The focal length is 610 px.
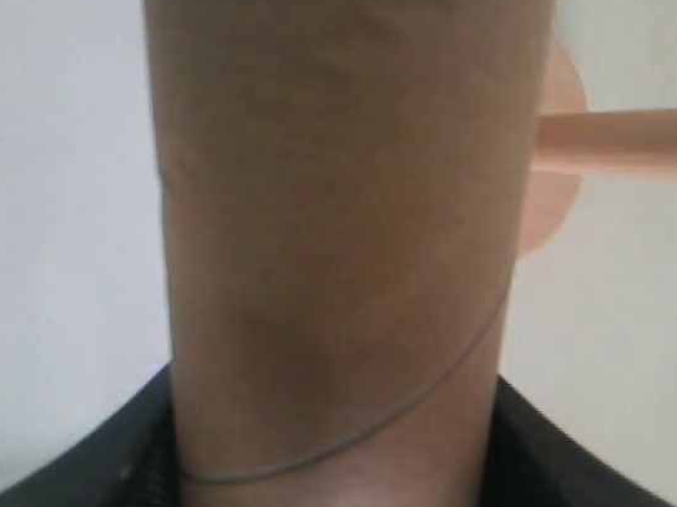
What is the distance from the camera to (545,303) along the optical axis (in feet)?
1.252

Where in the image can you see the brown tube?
(328, 252)

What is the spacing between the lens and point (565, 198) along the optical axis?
13.73 inches

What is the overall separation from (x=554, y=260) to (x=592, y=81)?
112 mm

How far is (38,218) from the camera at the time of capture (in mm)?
242

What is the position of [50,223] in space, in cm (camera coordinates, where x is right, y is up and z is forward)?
(-11.4, 1.2, 24.4)

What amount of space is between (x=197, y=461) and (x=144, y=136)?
19.3 cm

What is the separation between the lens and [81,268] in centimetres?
25.2

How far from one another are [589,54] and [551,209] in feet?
0.345

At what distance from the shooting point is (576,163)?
0.258 m

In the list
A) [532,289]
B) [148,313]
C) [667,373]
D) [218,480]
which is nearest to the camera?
[218,480]

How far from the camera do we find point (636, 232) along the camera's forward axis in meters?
0.413

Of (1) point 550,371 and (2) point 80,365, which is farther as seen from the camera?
(1) point 550,371

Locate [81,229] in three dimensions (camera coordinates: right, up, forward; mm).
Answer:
(-104, 10, 250)

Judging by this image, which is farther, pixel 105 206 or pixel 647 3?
pixel 647 3

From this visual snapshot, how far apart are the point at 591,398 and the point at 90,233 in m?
0.330

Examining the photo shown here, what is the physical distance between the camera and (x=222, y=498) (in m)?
0.087

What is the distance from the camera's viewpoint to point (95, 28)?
242 millimetres
